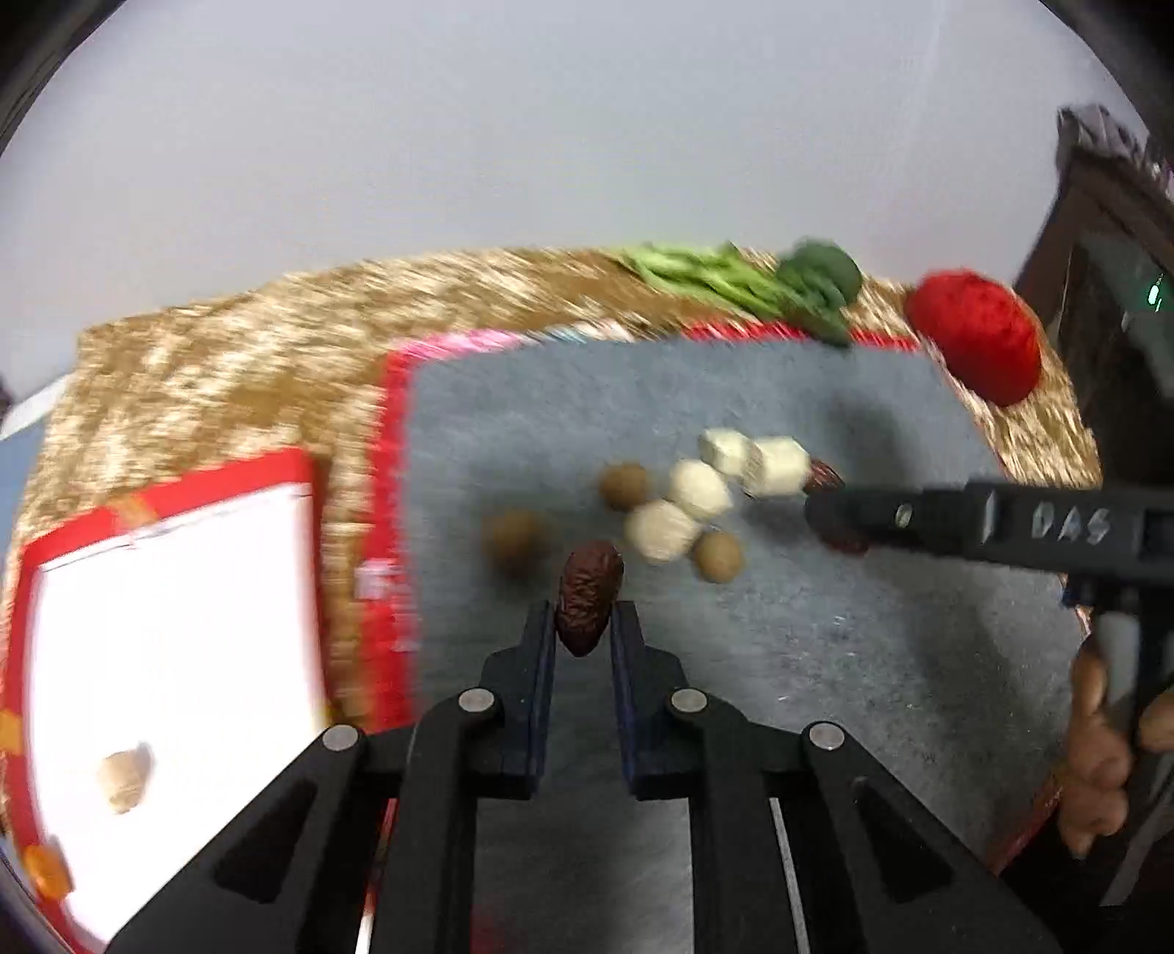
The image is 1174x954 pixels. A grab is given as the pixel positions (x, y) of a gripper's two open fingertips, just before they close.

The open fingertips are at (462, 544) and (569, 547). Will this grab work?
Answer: Yes

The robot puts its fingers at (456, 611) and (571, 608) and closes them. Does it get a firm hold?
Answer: No

